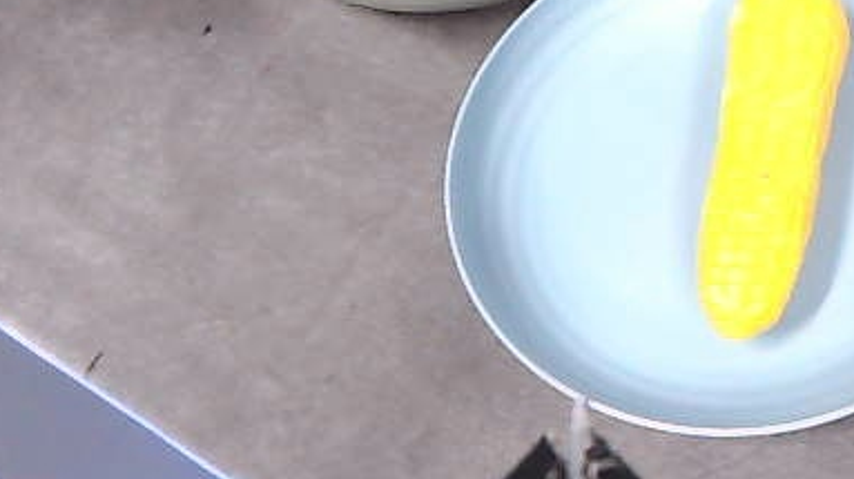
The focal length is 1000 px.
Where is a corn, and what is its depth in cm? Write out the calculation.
Position in the image: (772, 154)
Opposite edges: (717, 146), (822, 167)
Size in pixels = √((822 − 717)² + (167 − 146)²) = 107 px
Real size ≈ 3.5 cm
Distance from the camera = focal length × real size ÷ size in pixels = 1000 × 3.5 ÷ 107 = 32.7 cm
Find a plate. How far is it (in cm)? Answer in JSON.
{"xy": [578, 179], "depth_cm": 36.9}
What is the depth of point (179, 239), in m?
0.409
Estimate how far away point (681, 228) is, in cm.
35.1
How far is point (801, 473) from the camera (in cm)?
31.2
